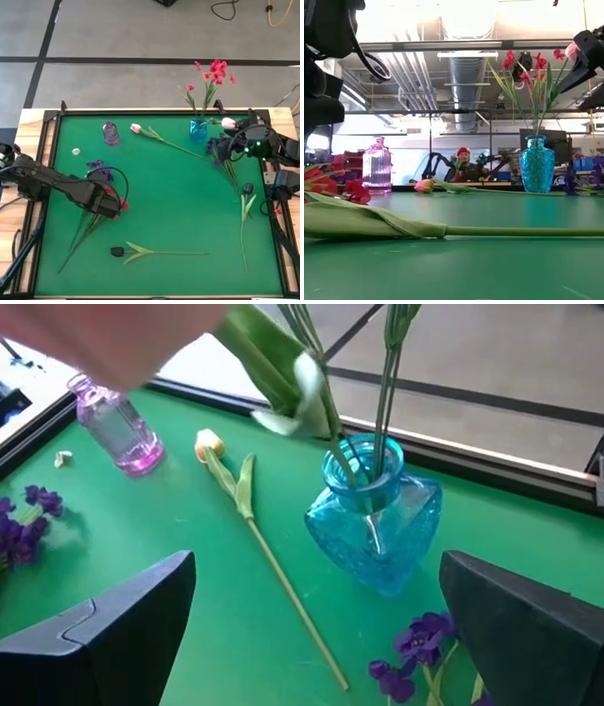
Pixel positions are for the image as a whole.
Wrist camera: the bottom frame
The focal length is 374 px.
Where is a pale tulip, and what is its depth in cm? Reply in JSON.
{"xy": [211, 443], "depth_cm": 43.1}
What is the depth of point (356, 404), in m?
1.775
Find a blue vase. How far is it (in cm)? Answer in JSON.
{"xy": [379, 527], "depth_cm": 21.4}
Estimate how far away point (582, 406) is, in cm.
138.5
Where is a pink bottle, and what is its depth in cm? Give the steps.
Pixel: (115, 425)
Edges: (95, 438), (133, 406)
Apparent size = √((133 − 95)² + (438 − 406)²) = 50 px
Physical size ≈ 6.0 cm
Depth = focal length × physical size ÷ apparent size = 374 × 6.0 ÷ 50 = 44.9 cm
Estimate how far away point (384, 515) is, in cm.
21.4
